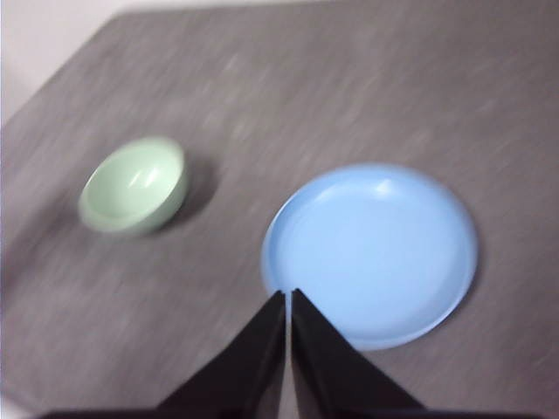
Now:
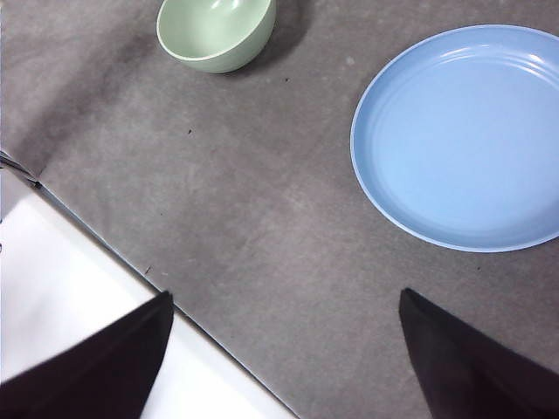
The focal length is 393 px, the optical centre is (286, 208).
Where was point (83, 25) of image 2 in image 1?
[11, 207]
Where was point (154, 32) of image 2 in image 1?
[78, 208]
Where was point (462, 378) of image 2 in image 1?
on the gripper
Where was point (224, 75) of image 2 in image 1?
[149, 233]
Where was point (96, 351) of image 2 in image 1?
on the gripper
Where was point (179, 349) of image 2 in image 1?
out of view
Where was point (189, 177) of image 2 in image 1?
[122, 330]
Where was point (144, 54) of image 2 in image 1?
[71, 226]
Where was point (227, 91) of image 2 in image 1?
[153, 245]
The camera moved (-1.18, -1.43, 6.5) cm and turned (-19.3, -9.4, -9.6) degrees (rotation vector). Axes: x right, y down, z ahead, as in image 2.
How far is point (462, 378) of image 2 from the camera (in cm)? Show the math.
Same point in image 1: it moves with the camera, so can't triangulate
Estimated depth ≈ 8.7 cm
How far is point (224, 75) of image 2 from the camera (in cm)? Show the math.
Same point in image 1: (149, 233)
Lens distortion: small
With the camera's turn undone = (149, 233) rotated by (19.3, 9.4, 9.6) degrees = (223, 82)
Disparity in y = 82 - 75 = 7 px, too small to triangulate
Estimated depth ≈ 45.9 cm
